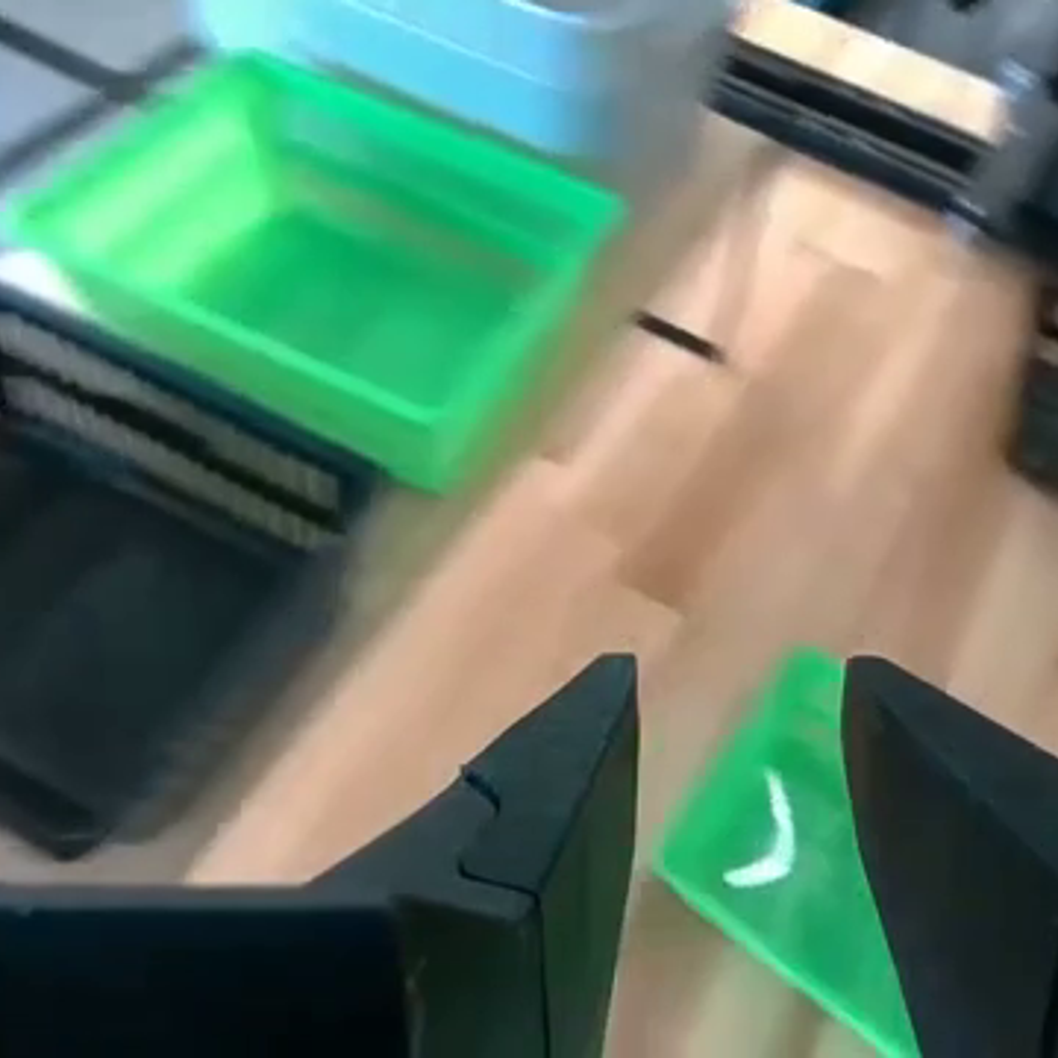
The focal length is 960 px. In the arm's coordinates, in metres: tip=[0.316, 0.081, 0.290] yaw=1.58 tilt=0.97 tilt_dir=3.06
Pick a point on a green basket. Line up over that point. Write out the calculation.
Green basket: at (321, 245)
Where the gripper would land: (597, 1051)
Gap right in the image ≈ -0.126 m
Gap up in the image ≈ 0.252 m
Image right, in the arm's axes = (cos(yaw), sin(yaw)) = (cos(1.58), sin(1.58)) = (-0.009, 1.000)
Image up, in the arm's axes = (-sin(yaw), cos(yaw)) = (-1.000, -0.009)
Move = gap right × image right + gap up × image up = -0.126 × (-0.009, 1.000) + 0.252 × (-1.000, -0.009) = (-0.251, -0.128) m
Goal = tip + move = (0.316, 0.081) + (-0.251, -0.128) = (0.065, -0.047) m
Length of the move = √((-0.251)² + (-0.128)²) = 0.282 m
Lined up already (within 0.02 m)? 0.282 ≥ 0.02, so no
